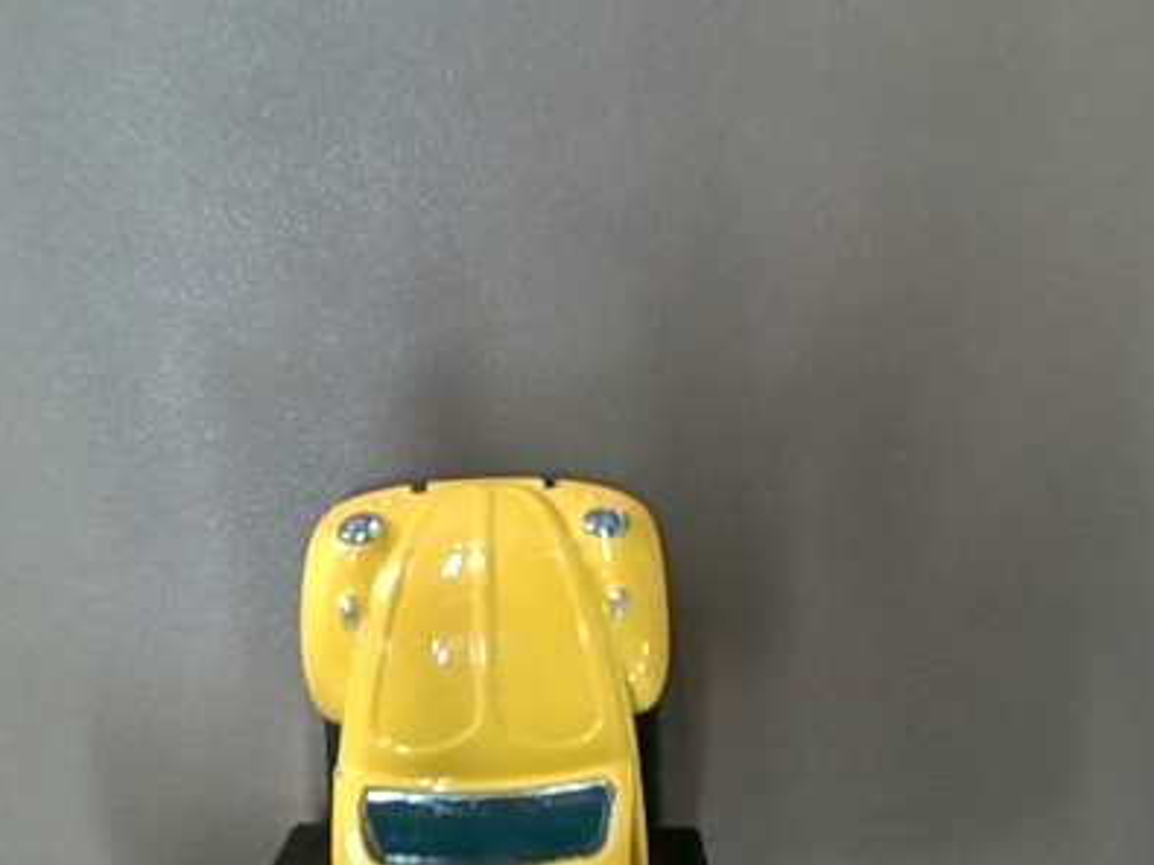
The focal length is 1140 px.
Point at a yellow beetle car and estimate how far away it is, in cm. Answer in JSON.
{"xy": [486, 799], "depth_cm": 12.9}
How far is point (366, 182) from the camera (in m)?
0.152
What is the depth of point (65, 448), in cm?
15.3
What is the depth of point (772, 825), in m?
0.163
